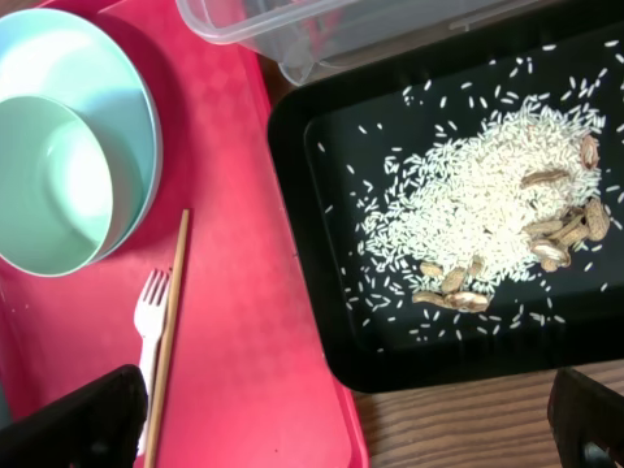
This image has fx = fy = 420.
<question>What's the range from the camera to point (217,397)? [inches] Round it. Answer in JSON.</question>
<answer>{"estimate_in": 13}</answer>
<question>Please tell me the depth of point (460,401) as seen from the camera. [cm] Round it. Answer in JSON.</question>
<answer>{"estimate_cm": 28}</answer>
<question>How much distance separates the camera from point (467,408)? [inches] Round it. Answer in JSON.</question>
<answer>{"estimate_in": 11}</answer>
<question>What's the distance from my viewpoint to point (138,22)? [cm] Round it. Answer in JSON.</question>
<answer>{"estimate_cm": 31}</answer>
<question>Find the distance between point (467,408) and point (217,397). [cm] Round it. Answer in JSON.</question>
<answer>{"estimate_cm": 18}</answer>
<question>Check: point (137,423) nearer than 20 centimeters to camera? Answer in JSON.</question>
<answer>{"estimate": true}</answer>
